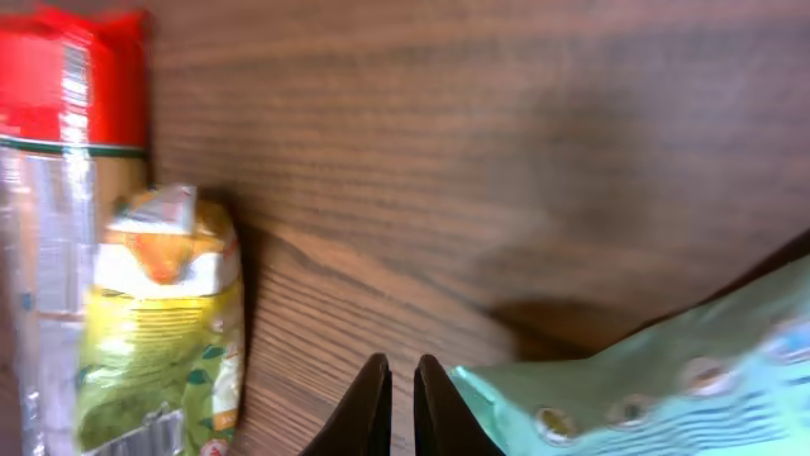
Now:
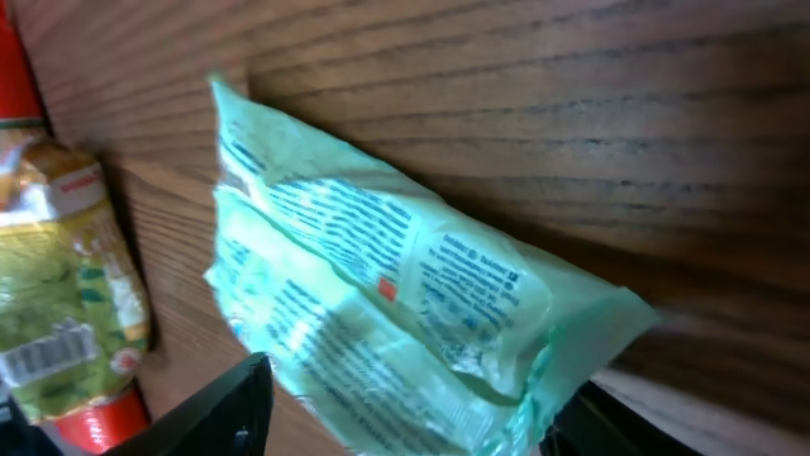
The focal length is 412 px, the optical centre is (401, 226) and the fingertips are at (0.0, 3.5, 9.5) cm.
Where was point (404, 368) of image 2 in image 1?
out of view
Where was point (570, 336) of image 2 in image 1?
out of view
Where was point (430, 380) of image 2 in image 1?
out of view
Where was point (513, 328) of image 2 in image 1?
out of view
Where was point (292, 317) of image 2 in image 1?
out of view
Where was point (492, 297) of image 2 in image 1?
out of view
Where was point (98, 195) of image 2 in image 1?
[238, 261]
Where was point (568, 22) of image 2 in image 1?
out of view
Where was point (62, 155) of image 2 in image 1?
[217, 212]
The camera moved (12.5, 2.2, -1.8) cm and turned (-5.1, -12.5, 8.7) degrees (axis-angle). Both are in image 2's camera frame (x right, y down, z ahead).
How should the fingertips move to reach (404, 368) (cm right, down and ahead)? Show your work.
Same point in image 1: out of view, so can't triangulate
Estimated depth ≈ 9.8 cm
Right of the camera = (x - centre x) * depth / focal length = (404 - 401) * 9.8 / 412 = 0.1 cm
Down from the camera = (y - centre y) * depth / focal length = (368 - 226) * 9.8 / 412 = 3.4 cm
From the fingertips = (right, down, depth) - fingertips = (0.1, 3.4, 9.8) - (0.0, 3.5, 9.5) = (0.1, -0.1, 0.3) cm
Between the fingers? yes
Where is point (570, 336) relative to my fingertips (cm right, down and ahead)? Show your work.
Same point in image 1: out of view, so can't triangulate
Estimated depth ≈ 8.0 cm
Right of the camera = (x - centre x) * depth / focal length = (570 - 401) * 8.0 / 412 = 3.3 cm
Down from the camera = (y - centre y) * depth / focal length = (336 - 226) * 8.0 / 412 = 2.1 cm
From the fingertips = (right, down, depth) - fingertips = (3.3, 2.1, 8.0) - (0.0, 3.5, 9.5) = (3.3, -1.4, -1.5) cm
Between the fingers? no
